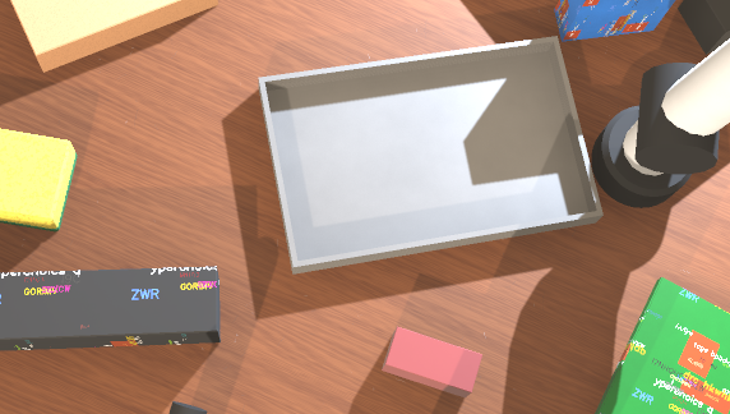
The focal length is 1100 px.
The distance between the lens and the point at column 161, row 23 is 81 centimeters.
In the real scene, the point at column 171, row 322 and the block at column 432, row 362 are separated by 17 centimeters, point to point.
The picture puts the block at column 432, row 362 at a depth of 73 centimeters.
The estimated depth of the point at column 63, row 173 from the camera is 75 centimeters.
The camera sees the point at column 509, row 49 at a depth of 82 centimeters.
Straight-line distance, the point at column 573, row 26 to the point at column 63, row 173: 38 centimeters.
